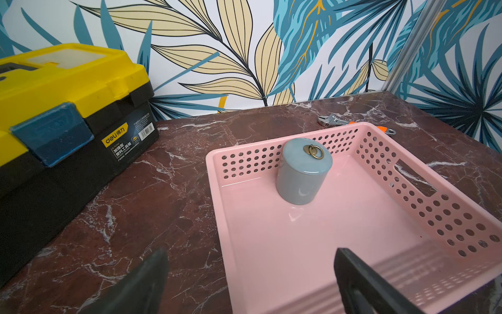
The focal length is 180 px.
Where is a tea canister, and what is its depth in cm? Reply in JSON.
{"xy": [301, 177], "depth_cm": 26.9}
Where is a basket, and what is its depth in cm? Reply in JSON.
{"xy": [423, 206], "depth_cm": 28.8}
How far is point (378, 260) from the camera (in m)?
0.261
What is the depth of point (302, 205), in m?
0.318
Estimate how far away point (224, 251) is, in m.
0.184
